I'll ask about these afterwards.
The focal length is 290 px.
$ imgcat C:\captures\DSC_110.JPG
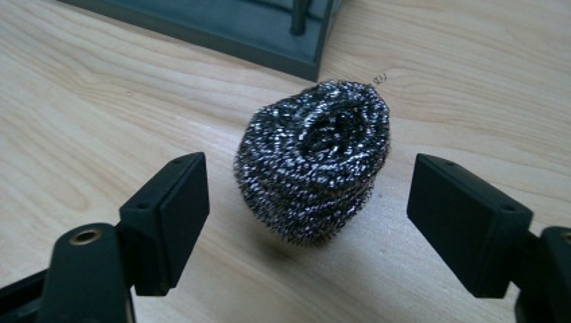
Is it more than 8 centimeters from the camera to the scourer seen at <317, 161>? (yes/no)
yes
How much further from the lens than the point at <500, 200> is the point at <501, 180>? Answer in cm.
approximately 8.1 centimeters
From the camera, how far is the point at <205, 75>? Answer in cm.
approximately 17.7 centimeters
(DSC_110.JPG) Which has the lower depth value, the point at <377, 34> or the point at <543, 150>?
the point at <543, 150>
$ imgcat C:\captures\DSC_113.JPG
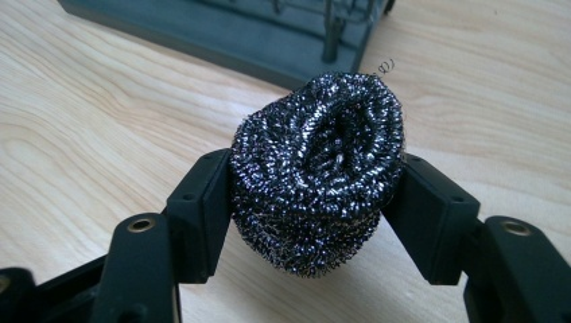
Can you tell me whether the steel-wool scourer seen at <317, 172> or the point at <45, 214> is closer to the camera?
the steel-wool scourer seen at <317, 172>
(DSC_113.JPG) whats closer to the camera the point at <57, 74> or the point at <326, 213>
the point at <326, 213>
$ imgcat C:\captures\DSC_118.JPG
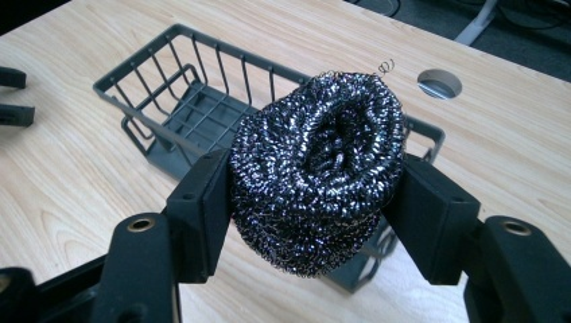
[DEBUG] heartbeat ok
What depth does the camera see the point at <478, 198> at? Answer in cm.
approximately 26.3 centimeters
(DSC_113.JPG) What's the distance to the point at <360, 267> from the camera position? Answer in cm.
approximately 13.7 centimeters
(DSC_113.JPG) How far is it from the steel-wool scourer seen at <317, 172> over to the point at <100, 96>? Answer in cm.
approximately 17.5 centimeters
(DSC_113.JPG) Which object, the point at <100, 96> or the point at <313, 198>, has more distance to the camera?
the point at <100, 96>
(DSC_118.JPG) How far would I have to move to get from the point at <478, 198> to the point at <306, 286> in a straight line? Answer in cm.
approximately 17.5 centimeters
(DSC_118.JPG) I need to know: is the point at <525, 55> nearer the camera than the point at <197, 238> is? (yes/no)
no
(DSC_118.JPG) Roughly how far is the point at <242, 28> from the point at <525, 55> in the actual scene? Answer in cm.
approximately 148.7 centimeters
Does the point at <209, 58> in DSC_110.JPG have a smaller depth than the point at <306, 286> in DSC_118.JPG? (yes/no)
yes
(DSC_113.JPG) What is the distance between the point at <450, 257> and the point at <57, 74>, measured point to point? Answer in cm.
approximately 24.7 centimeters
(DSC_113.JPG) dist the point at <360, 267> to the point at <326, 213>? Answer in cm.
approximately 8.0 centimeters
